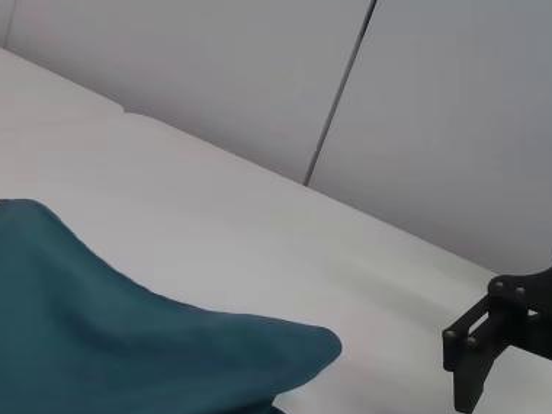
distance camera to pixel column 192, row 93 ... 96.9 cm
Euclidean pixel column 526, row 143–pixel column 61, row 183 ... 44.6 cm
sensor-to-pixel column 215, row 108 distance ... 96.2 cm
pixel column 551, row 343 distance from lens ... 41.6 cm
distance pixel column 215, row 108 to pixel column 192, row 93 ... 3.1 cm
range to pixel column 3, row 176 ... 65.4 cm
